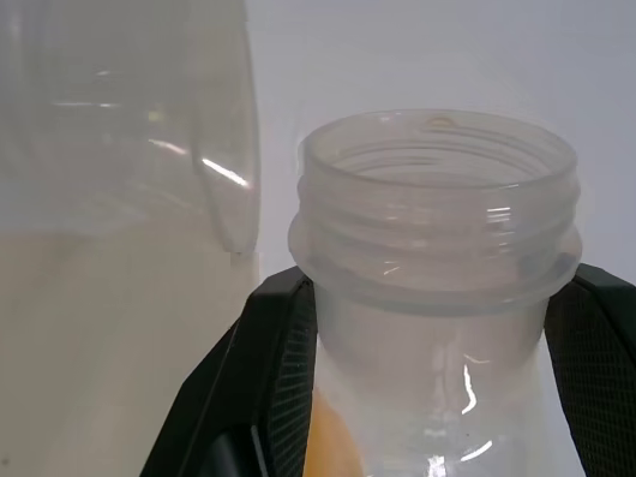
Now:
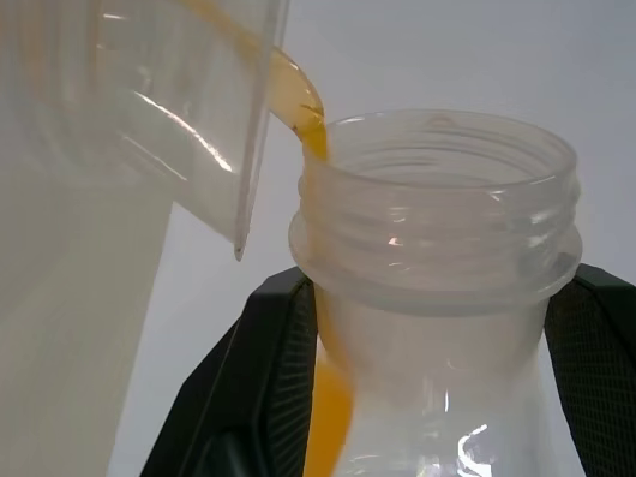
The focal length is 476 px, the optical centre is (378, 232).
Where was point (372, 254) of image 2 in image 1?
moved
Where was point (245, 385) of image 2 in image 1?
on the gripper
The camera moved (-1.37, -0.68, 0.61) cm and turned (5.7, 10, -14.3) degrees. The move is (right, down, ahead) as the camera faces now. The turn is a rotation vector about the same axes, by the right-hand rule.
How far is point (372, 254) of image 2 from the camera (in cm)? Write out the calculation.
Same point in image 1: it moved, so can't triangulate
Depth by eye ≈ 7.8 cm
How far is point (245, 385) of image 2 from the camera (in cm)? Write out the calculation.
Same point in image 1: it moves with the camera, so can't triangulate
Depth by eye ≈ 6.2 cm
